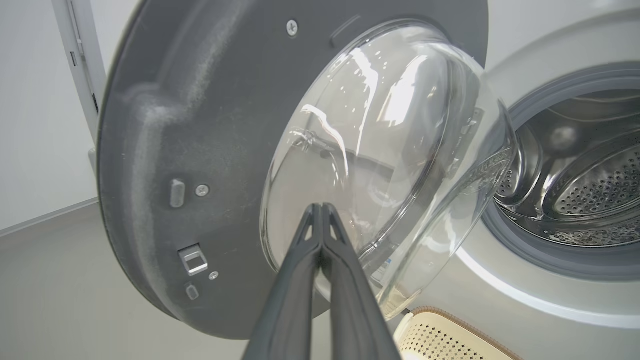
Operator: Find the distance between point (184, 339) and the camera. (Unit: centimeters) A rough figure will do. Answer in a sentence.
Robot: The camera is separated from point (184, 339) by 52 cm.
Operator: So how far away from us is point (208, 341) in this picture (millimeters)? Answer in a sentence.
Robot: The camera sees point (208, 341) at a depth of 520 mm.
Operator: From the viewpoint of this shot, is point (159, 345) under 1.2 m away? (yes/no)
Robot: Yes
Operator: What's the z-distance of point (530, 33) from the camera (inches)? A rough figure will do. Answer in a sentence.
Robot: The depth of point (530, 33) is 12 in.
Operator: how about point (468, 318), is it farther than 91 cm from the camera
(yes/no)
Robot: No
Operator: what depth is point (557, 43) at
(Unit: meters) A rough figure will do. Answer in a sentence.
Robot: The distance between the lens and point (557, 43) is 0.31 m.
